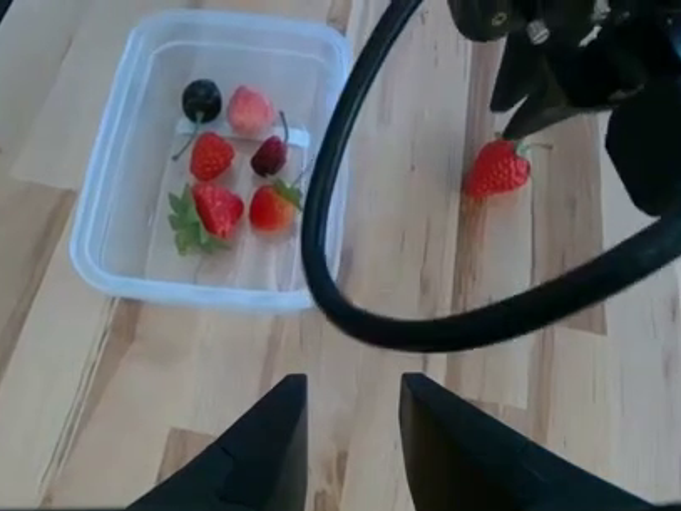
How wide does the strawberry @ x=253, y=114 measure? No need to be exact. Approximately 27 mm.
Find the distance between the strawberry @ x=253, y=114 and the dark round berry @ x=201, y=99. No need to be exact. They're about 33 mm apart.
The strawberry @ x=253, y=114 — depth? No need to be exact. 319 mm.
